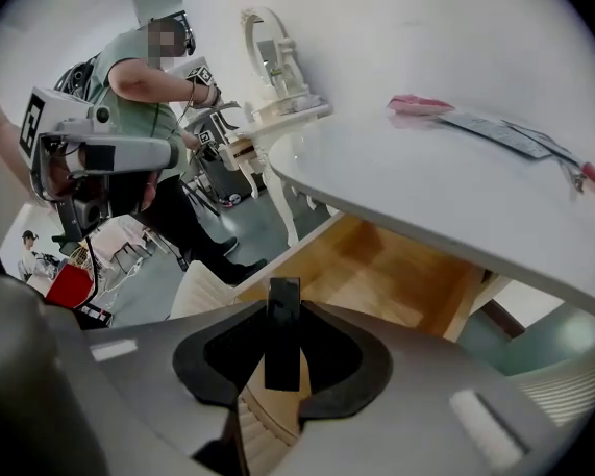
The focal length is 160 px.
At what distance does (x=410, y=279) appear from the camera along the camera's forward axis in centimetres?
24.3

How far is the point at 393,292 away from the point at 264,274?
8.44 inches

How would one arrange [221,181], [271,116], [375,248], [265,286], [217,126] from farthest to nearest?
[221,181] > [217,126] > [271,116] > [375,248] > [265,286]

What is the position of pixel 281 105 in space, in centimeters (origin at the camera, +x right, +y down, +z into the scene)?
(-7.8, -73.0, 70.2)

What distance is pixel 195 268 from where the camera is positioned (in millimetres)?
160

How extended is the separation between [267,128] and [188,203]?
514 mm

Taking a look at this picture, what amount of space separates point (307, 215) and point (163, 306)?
1518mm

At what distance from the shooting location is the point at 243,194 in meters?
1.859

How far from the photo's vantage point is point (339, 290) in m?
0.273

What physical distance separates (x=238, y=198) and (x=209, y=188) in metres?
0.575

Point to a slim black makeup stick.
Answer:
(281, 332)

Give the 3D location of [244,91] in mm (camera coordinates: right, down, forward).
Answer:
(-558, -1589, 1247)

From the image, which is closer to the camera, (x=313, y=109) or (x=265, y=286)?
(x=265, y=286)

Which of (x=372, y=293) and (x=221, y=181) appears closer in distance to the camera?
(x=372, y=293)

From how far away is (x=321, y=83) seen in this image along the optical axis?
1.947ft

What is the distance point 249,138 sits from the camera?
59.4 centimetres

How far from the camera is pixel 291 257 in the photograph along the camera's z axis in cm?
23.0

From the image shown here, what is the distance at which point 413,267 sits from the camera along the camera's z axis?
0.248 meters
